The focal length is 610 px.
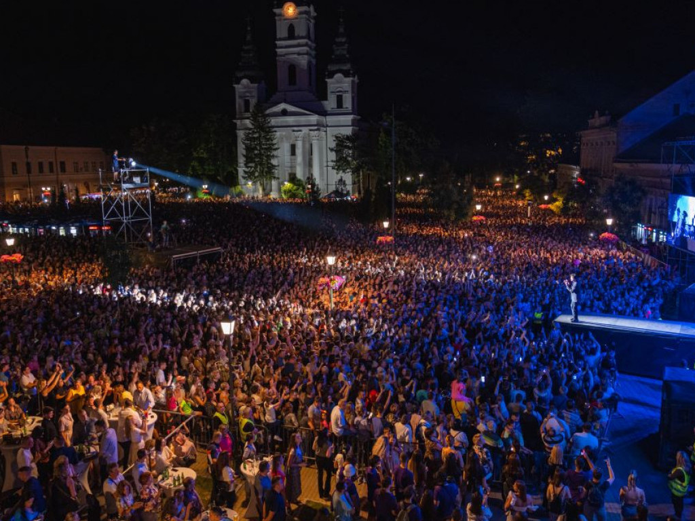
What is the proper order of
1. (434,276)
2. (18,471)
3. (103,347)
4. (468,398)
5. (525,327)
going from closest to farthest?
(18,471) < (468,398) < (103,347) < (525,327) < (434,276)

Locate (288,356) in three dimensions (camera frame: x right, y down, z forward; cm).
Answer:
(-116, 186, 1174)

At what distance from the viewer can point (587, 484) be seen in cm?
697

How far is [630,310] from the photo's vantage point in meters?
17.5

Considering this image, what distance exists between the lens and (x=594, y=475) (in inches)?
272

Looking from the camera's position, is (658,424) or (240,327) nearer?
(658,424)

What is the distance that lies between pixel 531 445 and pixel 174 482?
200 inches

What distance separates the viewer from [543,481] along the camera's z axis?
9102 millimetres

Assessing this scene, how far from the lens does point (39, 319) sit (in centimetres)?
1364

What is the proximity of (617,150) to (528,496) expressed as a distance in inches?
1931

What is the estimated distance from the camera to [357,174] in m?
63.5

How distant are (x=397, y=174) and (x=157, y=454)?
55.4 metres

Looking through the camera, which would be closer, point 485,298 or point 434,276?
point 485,298

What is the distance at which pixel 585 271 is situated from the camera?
65.3ft

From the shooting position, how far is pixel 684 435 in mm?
9478

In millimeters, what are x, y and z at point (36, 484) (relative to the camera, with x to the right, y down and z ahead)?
(-3481, 2502, 6622)

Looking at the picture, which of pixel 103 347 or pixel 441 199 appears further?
pixel 441 199

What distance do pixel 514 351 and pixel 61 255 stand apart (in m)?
17.4

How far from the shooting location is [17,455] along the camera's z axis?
7.38m

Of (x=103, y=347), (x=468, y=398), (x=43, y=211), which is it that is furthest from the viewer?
(x=43, y=211)

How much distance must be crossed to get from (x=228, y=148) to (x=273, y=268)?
1996 inches

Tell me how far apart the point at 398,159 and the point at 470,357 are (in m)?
51.5

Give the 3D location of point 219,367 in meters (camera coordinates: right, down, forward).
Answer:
(-2.38, 1.98, 11.17)
